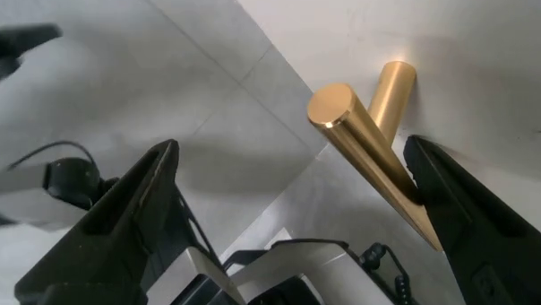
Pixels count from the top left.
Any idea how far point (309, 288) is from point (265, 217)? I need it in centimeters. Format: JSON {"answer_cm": 46.6}
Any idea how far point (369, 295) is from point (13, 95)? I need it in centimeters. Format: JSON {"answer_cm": 75.9}
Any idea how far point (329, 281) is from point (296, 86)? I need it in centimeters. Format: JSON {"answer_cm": 45.7}
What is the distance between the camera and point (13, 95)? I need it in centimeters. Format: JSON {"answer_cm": 55.5}
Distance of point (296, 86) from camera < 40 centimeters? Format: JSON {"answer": false}
